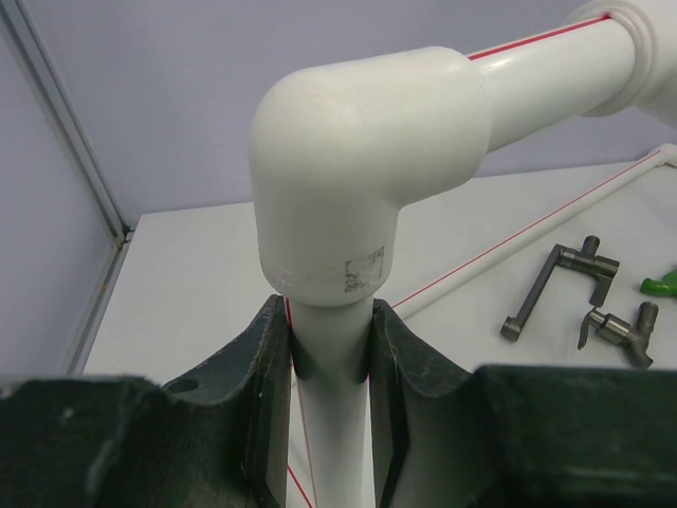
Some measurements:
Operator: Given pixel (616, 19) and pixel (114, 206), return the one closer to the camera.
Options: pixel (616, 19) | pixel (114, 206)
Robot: pixel (616, 19)
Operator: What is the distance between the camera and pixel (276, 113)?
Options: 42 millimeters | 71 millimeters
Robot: 71 millimeters
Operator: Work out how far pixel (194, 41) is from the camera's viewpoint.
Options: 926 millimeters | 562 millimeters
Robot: 562 millimeters
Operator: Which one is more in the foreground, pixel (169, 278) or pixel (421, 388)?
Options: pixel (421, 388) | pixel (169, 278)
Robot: pixel (421, 388)
